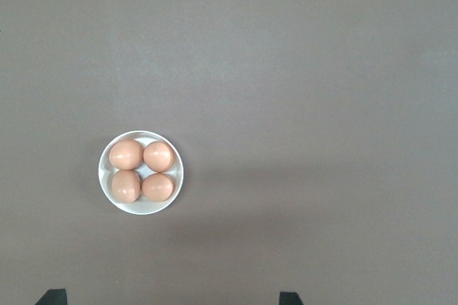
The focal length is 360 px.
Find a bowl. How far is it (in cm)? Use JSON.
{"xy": [143, 206], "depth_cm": 52.0}
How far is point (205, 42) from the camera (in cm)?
52.1
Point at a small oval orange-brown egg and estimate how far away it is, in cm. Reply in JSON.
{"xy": [157, 186], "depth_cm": 50.8}
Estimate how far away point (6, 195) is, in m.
0.559
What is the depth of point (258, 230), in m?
0.565
